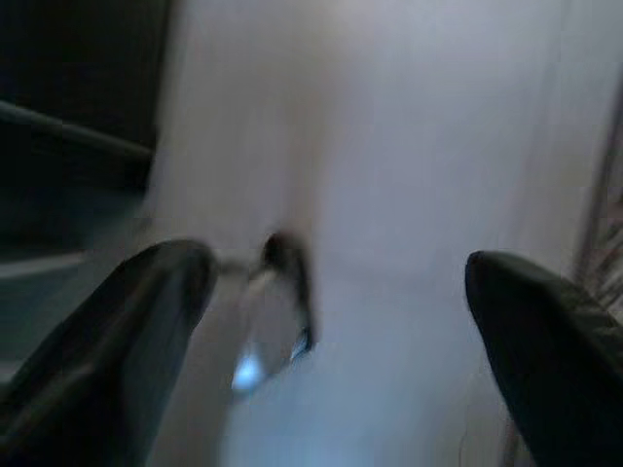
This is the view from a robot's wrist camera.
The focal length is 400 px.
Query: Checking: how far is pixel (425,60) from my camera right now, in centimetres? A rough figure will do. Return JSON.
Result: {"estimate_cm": 59}
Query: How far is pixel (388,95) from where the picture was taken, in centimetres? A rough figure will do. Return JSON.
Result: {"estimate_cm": 59}
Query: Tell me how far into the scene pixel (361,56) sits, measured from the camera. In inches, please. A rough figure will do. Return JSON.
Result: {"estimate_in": 23}
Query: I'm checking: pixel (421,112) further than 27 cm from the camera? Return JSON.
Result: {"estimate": true}
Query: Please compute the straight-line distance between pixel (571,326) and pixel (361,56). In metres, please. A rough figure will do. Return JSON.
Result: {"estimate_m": 0.60}
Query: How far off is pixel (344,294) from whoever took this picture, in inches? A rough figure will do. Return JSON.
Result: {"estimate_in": 25}
